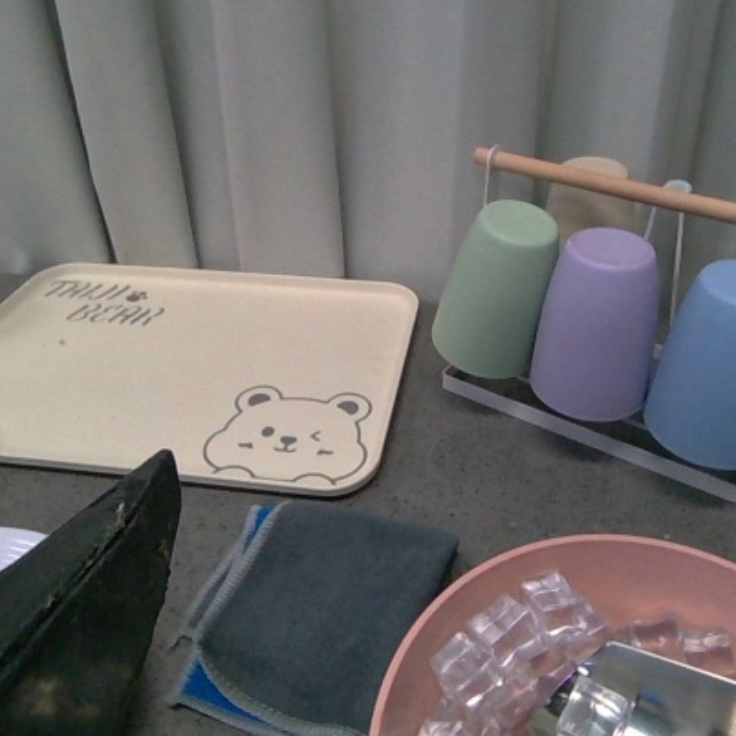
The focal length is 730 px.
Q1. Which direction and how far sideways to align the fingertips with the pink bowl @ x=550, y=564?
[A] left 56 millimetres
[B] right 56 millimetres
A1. [B]

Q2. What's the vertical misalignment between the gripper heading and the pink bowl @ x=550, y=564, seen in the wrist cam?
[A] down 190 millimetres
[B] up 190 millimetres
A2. [A]

